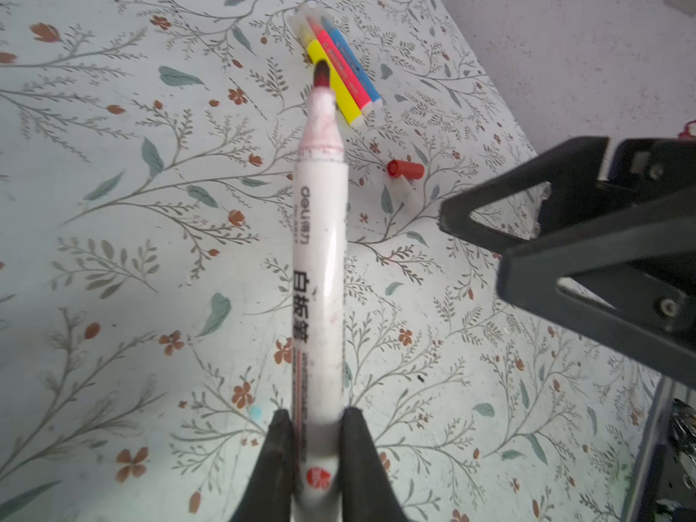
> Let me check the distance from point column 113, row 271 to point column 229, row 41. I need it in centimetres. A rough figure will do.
around 22 cm
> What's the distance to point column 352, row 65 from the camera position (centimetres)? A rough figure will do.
around 32 cm
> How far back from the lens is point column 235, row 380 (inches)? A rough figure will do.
around 7 in
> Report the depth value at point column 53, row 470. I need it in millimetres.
around 119 mm
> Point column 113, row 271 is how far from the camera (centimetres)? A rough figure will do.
around 15 cm
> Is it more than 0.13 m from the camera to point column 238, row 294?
yes
